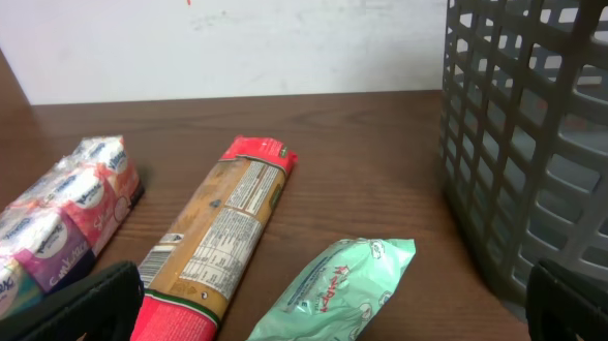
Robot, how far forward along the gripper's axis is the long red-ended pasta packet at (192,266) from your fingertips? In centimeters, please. Approx. 13.2 cm.
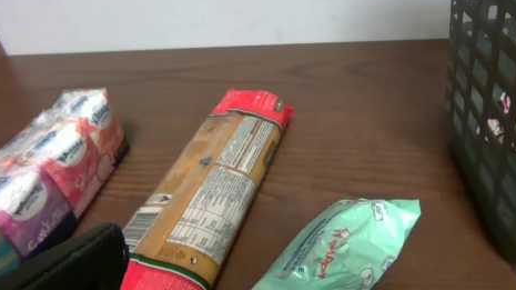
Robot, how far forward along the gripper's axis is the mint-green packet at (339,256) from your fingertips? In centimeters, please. Approx. 9.2 cm.
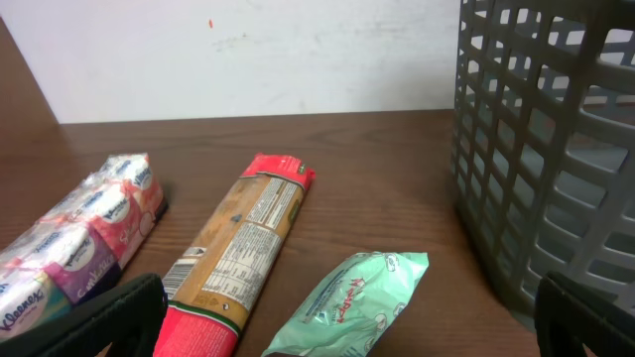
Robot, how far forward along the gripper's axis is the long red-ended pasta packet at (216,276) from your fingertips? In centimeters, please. Approx. 13.5 cm.
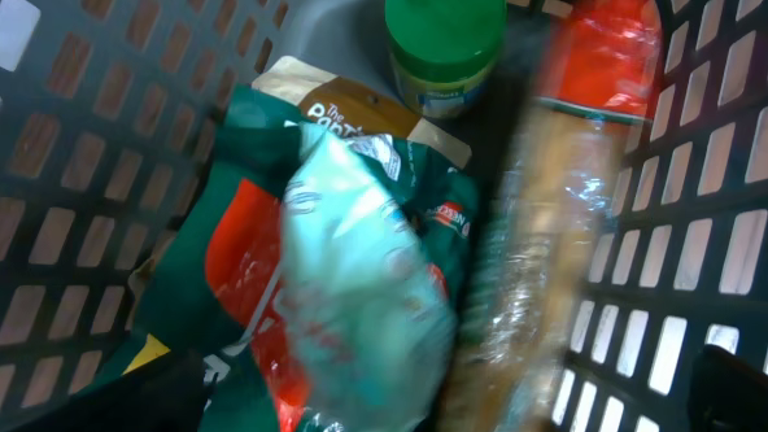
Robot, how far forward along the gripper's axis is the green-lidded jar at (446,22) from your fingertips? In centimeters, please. Approx. 17.4 cm.
